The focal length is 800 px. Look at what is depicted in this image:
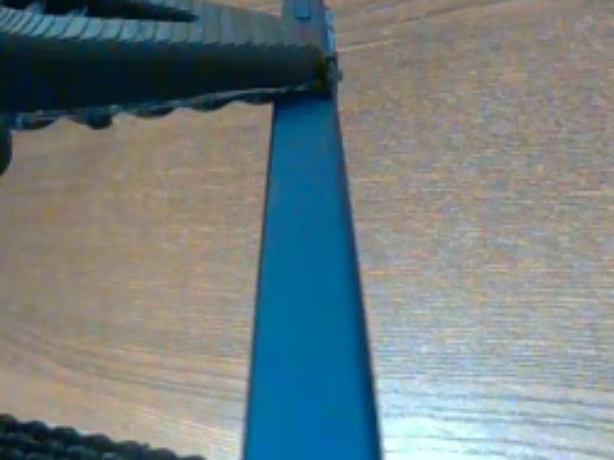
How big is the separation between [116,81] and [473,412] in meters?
0.25

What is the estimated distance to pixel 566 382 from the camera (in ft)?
0.90

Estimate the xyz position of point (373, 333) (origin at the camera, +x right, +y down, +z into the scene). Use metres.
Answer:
(0.028, 0.044, 0.332)

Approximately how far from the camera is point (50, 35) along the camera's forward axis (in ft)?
0.25

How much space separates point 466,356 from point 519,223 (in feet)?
0.18

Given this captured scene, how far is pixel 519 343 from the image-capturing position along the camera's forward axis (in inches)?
11.22

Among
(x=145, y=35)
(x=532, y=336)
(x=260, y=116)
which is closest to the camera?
(x=145, y=35)

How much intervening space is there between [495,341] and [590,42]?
0.11 meters

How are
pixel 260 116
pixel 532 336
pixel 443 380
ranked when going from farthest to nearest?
pixel 260 116 → pixel 443 380 → pixel 532 336

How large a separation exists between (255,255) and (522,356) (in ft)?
0.47

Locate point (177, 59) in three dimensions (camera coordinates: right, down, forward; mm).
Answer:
(-13, -18, 83)

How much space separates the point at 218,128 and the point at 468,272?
0.15m

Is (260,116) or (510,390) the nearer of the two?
(510,390)

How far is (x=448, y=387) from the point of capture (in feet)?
1.01

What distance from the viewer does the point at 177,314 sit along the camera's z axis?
0.42 m

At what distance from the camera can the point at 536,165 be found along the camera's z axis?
0.28m

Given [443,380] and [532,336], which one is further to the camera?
[443,380]

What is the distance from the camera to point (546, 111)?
27.2 centimetres

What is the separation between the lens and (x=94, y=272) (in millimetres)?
479

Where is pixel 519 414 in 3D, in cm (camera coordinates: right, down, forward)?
(7.8, 6.7, 28.7)

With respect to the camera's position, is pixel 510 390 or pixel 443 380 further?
pixel 443 380

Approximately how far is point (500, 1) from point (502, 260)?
0.302 ft

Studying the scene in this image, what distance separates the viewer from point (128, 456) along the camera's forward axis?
142mm
